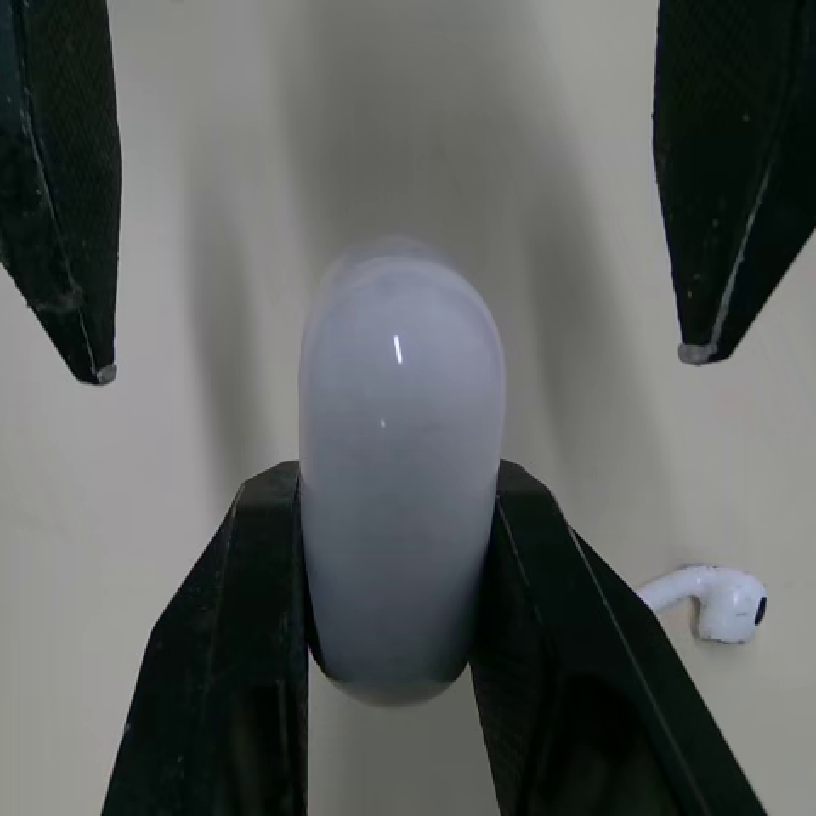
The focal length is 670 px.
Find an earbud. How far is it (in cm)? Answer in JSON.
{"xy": [706, 599], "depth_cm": 15.4}
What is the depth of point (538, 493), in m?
0.075
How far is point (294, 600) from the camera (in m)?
0.064
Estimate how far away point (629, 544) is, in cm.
15.9
